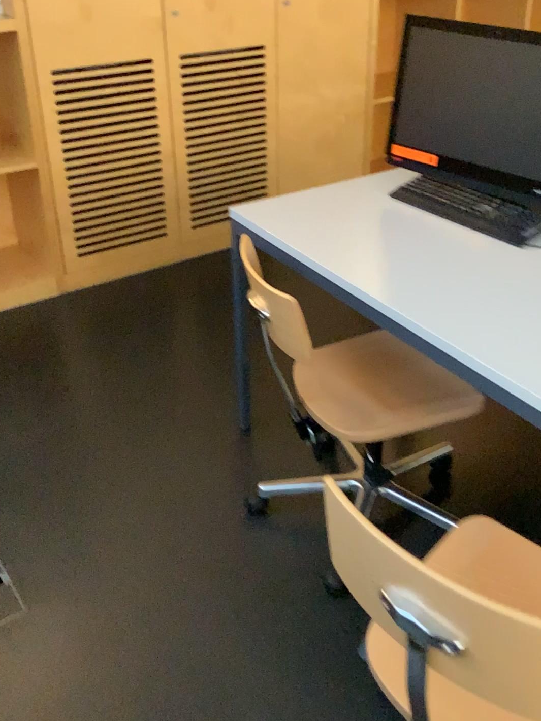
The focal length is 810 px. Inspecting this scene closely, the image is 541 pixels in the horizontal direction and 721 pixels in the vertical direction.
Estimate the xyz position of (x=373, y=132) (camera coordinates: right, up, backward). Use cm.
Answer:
(55, 121, -421)

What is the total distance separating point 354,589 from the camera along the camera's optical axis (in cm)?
106

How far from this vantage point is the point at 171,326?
3080 mm

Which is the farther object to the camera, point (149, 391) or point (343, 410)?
point (149, 391)

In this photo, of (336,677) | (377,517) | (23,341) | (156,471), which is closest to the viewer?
(336,677)

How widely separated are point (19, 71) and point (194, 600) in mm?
2003

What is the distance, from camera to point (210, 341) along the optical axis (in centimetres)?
298

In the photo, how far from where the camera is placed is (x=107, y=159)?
10.6 ft

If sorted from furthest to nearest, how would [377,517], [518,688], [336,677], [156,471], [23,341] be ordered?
[23,341], [156,471], [377,517], [336,677], [518,688]

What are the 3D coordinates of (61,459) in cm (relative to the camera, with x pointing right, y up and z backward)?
(-61, -29, -241)

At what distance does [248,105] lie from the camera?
3499 mm

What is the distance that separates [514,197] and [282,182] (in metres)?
1.85

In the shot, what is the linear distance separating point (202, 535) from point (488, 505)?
30.5 inches

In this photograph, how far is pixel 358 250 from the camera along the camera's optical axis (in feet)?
6.21

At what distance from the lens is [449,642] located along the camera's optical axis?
3.09 feet

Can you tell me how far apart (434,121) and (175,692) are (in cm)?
149

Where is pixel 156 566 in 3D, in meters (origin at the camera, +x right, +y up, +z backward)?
(-0.28, -0.51, -2.05)

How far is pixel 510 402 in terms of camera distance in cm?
140

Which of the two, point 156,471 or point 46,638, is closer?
point 46,638

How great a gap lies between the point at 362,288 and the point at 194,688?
0.92 m

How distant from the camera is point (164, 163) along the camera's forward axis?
3366 millimetres

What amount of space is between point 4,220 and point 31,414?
1.21 m
